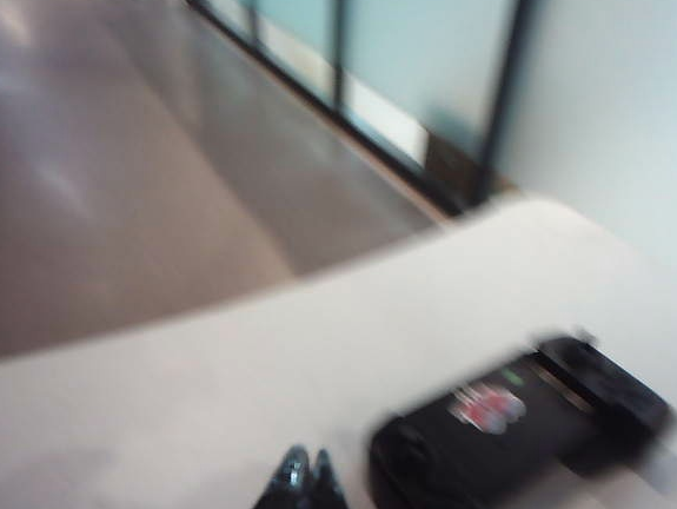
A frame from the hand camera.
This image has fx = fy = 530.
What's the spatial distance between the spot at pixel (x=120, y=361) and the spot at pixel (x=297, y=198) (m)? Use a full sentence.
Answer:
The segment joining the spot at pixel (x=120, y=361) and the spot at pixel (x=297, y=198) has a length of 1.62 meters.
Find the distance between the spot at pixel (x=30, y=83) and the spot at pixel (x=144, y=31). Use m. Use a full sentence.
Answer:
Going straight from the spot at pixel (x=30, y=83) to the spot at pixel (x=144, y=31) covers 0.99 meters.
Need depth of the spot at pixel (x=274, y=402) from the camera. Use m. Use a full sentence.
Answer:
The spot at pixel (x=274, y=402) is at a depth of 0.40 meters.
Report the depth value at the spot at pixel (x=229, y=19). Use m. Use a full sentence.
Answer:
The spot at pixel (x=229, y=19) has a depth from the camera of 3.50 meters.
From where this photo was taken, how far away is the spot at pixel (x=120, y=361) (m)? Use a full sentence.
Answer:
The spot at pixel (x=120, y=361) has a depth from the camera of 0.42 meters.
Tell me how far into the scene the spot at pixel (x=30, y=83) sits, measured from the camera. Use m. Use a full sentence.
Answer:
From the viewpoint of this photo, the spot at pixel (x=30, y=83) is 2.68 meters away.
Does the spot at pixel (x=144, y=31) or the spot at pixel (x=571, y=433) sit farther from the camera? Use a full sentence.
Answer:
Comparing how far the spot at pixel (x=144, y=31) and the spot at pixel (x=571, y=433) are from the camera, the farther is the spot at pixel (x=144, y=31).
